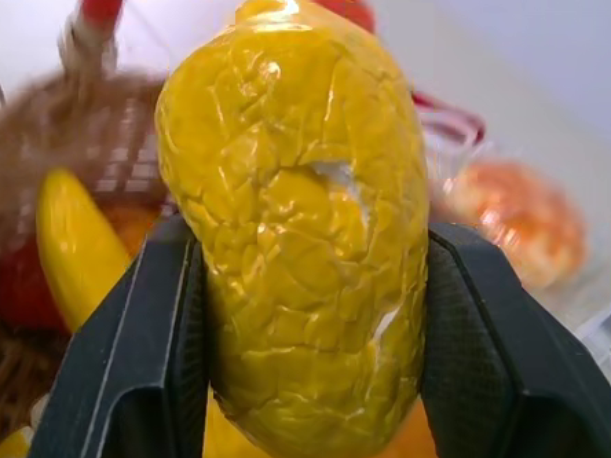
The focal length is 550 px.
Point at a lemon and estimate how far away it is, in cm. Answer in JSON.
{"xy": [291, 234], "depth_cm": 7.1}
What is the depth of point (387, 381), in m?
0.07
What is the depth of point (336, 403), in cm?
7.4
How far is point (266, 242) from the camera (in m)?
0.07
